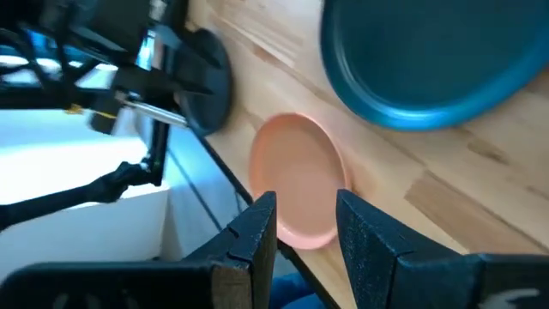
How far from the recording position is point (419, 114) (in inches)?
9.69

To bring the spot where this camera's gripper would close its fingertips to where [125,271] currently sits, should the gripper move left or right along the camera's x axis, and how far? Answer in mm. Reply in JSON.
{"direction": "left", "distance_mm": 30}

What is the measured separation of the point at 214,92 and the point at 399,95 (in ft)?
1.163

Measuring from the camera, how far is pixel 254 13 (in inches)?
16.57

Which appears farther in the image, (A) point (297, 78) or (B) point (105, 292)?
(A) point (297, 78)

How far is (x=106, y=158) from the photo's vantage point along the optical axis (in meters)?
2.702

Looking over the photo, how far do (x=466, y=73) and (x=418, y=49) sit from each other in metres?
0.047

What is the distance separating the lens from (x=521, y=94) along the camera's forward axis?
208 mm

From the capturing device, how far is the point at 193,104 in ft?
1.903

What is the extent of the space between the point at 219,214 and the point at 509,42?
2193 mm

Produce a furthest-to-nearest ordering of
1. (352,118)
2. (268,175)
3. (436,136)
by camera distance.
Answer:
(268,175)
(352,118)
(436,136)

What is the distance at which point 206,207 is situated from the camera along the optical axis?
7.805 ft

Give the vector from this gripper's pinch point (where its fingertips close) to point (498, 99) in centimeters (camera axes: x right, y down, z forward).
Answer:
(14.6, -5.8, 8.7)

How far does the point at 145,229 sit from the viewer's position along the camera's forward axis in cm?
316.2

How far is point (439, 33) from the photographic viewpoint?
9.28 inches

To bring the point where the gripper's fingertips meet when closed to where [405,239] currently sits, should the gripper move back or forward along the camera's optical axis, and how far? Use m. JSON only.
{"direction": "back", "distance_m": 0.042}

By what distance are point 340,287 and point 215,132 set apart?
355 mm

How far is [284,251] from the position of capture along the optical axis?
43.1 cm

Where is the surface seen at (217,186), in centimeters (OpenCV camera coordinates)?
(-48.8, 25.0, 217.7)

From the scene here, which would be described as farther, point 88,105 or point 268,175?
point 88,105

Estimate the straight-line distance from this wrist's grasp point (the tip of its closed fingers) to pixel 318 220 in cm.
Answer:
27.6

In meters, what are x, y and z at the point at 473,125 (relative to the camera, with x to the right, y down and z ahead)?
(0.164, -0.025, 0.233)

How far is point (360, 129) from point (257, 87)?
193 millimetres

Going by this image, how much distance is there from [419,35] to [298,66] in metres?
0.158

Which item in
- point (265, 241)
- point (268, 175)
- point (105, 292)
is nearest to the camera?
point (105, 292)

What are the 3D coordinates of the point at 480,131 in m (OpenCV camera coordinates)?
(0.168, -0.019, 0.230)

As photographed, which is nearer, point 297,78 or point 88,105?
point 297,78
